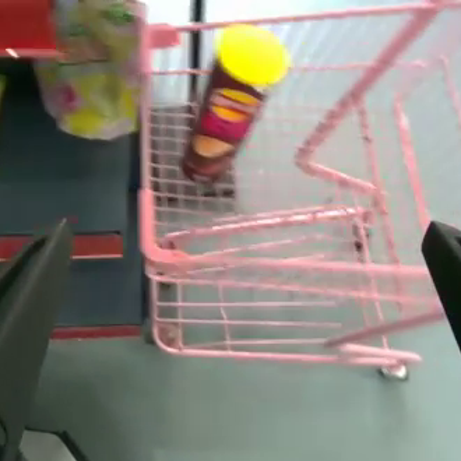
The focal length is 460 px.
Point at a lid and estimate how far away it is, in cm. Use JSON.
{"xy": [254, 56], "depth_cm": 42.4}
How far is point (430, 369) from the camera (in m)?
1.154
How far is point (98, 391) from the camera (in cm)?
108.0
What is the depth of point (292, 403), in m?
1.107
